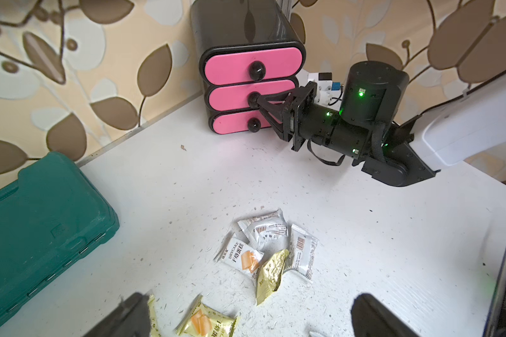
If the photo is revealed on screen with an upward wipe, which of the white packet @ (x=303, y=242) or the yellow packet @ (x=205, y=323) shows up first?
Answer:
The yellow packet.
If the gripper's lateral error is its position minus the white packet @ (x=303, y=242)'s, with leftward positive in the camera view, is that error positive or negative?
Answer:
Positive.
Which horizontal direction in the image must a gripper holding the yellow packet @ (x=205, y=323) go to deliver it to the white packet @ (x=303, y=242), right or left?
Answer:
Right.
